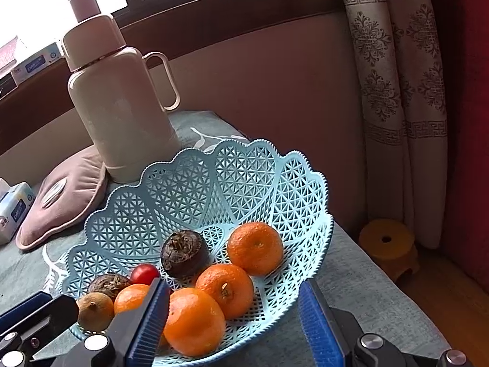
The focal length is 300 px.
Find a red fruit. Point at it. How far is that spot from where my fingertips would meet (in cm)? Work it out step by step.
Where the fingertips would meet: pixel (234, 292), depth ≈ 12.9 cm
Red fruit: pixel (144, 274), depth ≈ 22.9 cm
Ahead = object depth - fingertip depth = 22.9 - 12.9 = 10.0 cm
Right of the fingertips ≈ -7.1 cm
Down from the fingertips ≈ 1.5 cm
Total distance = sqrt(ahead^2 + right^2 + down^2) = sqrt(10.0^2 + (-7.1)^2 + 1.5^2) = 12.4 cm
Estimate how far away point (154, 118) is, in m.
0.404
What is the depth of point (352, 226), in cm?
105.1
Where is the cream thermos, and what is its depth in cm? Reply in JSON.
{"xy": [119, 111], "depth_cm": 37.1}
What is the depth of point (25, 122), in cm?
53.3
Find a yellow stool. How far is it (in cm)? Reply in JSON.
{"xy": [389, 244], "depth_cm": 86.7}
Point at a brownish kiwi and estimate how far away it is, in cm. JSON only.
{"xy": [96, 312], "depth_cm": 16.8}
